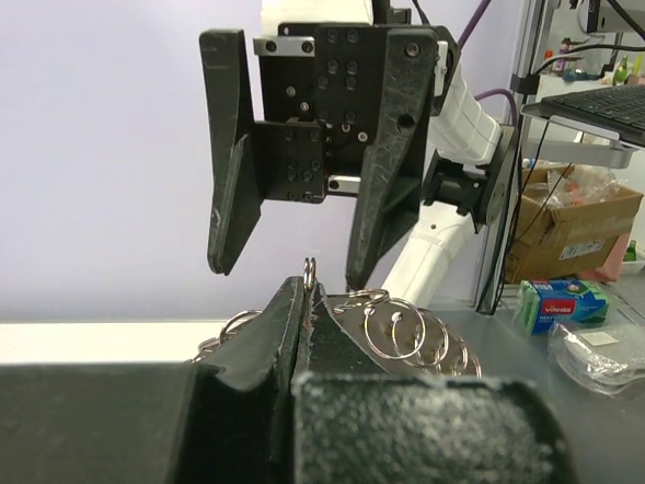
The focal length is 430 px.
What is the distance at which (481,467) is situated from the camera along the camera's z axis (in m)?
0.029

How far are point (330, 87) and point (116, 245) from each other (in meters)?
0.672

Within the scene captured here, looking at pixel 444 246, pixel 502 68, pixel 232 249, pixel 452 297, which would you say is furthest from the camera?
pixel 452 297

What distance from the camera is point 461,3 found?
604 millimetres

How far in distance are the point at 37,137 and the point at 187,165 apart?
9.41 inches

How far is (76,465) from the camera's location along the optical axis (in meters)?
0.029

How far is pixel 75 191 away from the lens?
28.26 inches

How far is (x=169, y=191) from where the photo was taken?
0.725 metres

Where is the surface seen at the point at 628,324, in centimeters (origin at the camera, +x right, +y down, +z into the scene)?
(47.7, 12.9, 66.9)

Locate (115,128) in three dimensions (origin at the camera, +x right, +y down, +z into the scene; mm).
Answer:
(-329, -180, 677)

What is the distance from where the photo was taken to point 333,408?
0.032 metres

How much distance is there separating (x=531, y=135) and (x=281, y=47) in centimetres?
57.2

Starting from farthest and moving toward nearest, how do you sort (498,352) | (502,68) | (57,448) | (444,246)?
(498,352) → (502,68) → (444,246) → (57,448)

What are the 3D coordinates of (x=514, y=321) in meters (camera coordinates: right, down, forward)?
(0.343, 0.142, 0.771)

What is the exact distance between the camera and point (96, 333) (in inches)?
28.85

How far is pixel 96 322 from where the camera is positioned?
760 mm

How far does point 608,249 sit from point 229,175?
3.432ft

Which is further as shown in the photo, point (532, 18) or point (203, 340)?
point (203, 340)

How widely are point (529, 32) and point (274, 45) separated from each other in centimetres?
52.5

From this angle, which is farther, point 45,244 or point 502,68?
point 45,244

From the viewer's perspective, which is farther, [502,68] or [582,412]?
[502,68]

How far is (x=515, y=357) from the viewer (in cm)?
68.9

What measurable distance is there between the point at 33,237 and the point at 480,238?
0.790 meters
